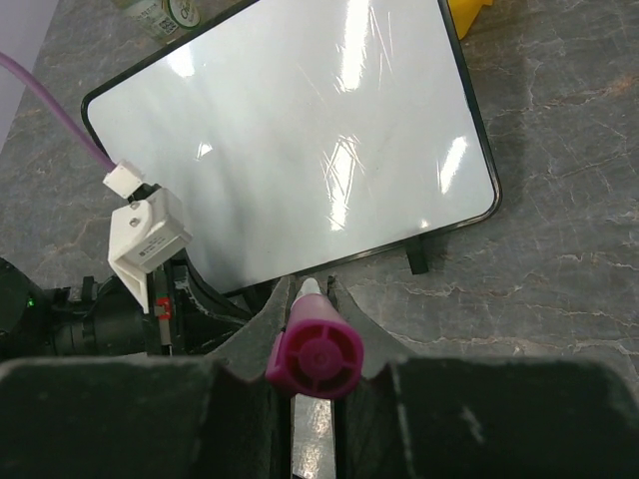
distance from camera to pixel (248, 300) = 365 millimeters
closer: pixel (615, 401) or pixel (395, 326) = pixel (615, 401)
pixel (263, 371)-to-pixel (153, 80) depth gap = 233 millimeters
viewer distance to pixel (145, 137) = 326 millimeters
pixel (434, 290) z-depth = 319 millimeters
